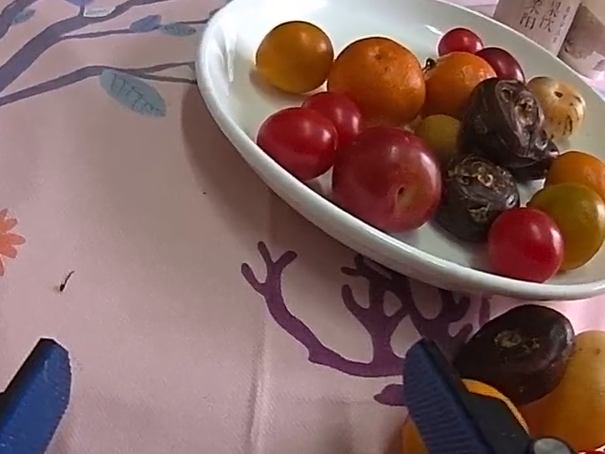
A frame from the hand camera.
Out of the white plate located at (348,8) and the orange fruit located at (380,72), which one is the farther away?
white plate

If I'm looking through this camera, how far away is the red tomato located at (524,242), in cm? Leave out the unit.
16.5

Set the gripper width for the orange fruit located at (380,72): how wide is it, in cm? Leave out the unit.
4.4

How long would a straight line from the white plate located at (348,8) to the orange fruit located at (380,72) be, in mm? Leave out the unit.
121

